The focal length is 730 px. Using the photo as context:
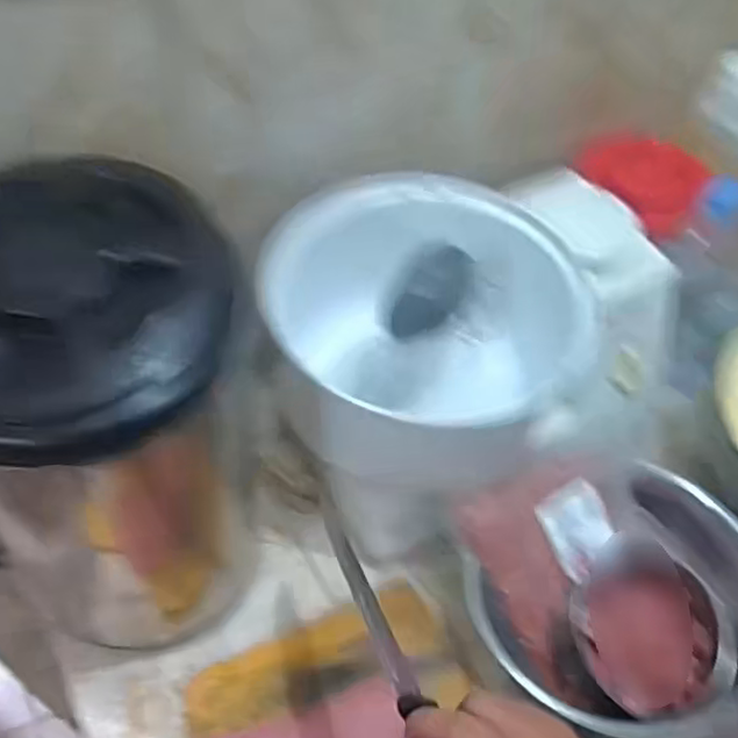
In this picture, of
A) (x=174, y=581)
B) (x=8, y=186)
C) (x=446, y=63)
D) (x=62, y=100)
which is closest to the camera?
(x=8, y=186)

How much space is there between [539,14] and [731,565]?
499 millimetres

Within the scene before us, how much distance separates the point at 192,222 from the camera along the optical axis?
45.2cm

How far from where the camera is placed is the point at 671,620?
620 millimetres

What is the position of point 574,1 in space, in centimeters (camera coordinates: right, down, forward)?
(16.7, -29.0, 72.0)

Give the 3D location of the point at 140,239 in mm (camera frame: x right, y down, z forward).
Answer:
(-132, -67, 436)

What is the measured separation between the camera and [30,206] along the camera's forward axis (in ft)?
1.45

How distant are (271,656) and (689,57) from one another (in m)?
0.69

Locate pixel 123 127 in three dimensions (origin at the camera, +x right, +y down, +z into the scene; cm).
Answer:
(-17.8, -16.2, 56.4)

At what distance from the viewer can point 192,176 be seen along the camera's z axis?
616 millimetres

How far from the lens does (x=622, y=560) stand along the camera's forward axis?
64.3cm

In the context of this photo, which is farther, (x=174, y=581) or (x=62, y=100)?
(x=174, y=581)

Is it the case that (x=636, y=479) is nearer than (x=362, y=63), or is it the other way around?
(x=362, y=63)

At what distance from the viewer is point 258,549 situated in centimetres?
67.8

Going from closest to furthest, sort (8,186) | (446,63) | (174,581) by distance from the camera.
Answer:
(8,186) → (174,581) → (446,63)

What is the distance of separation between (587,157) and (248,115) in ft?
1.18

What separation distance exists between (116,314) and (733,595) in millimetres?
575

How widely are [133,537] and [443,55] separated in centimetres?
45.8

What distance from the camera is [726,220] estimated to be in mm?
738

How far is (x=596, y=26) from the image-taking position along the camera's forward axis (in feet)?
2.44

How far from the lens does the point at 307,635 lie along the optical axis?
60.7 cm

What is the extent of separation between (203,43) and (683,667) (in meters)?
0.61
